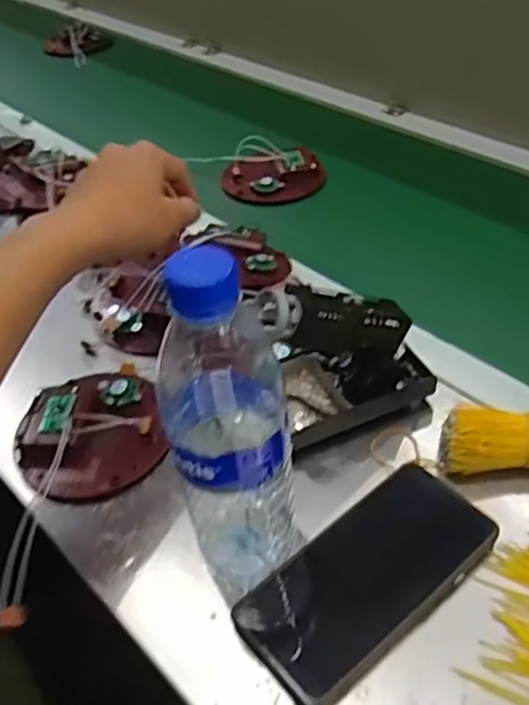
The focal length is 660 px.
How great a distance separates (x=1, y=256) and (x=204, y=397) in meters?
0.14

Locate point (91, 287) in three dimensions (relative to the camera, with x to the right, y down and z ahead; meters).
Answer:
(-0.170, -0.064, 0.652)

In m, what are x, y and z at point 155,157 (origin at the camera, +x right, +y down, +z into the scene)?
(-0.081, -0.144, 0.495)

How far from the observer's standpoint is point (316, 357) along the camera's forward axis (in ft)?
1.75

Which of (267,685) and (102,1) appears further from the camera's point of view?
(102,1)

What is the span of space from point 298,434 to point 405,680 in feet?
0.57

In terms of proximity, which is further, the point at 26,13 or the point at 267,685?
the point at 26,13

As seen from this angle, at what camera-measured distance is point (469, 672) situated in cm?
36.2

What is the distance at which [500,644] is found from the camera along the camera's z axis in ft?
1.22

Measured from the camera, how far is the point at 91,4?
5.003 feet

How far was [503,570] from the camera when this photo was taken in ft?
1.34

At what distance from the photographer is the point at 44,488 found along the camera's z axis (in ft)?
1.54

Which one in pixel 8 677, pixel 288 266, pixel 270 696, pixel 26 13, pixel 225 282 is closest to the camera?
pixel 225 282

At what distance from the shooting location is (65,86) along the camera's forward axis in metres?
1.34

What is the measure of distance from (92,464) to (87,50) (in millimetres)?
1019

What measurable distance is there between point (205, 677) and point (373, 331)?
250 millimetres

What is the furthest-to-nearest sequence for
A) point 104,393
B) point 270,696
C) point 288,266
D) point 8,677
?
point 8,677 > point 288,266 > point 104,393 > point 270,696

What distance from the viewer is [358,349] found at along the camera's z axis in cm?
47.5

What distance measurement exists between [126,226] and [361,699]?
0.33 meters

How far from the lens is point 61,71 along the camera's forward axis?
134.9 centimetres

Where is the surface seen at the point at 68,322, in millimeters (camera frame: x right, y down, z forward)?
(-185, -28, 626)

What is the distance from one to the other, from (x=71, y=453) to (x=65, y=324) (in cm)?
17.3

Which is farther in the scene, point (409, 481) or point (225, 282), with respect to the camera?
point (409, 481)
